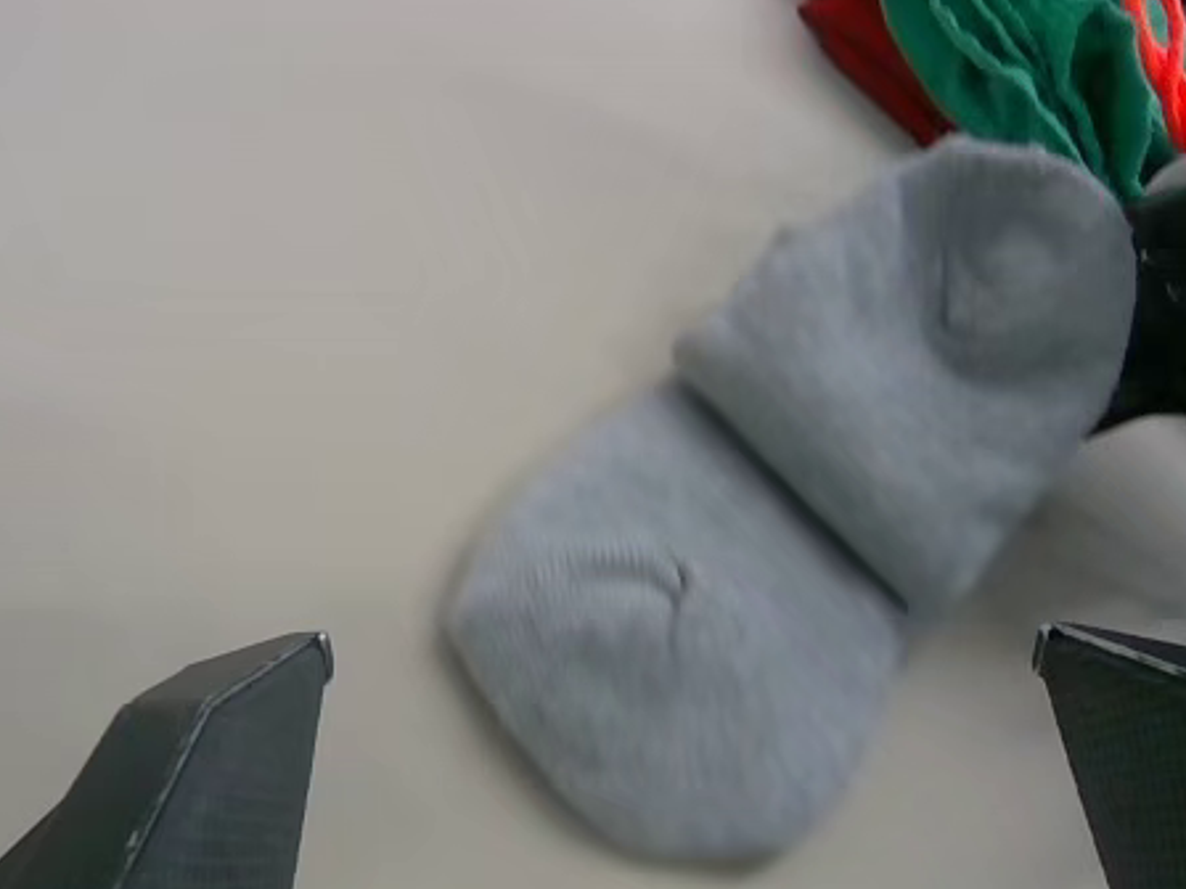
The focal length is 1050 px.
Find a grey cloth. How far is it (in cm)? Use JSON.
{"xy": [671, 623], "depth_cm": 17.4}
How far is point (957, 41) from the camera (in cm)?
34.4
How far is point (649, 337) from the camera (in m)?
0.21
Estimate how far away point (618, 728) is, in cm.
16.0
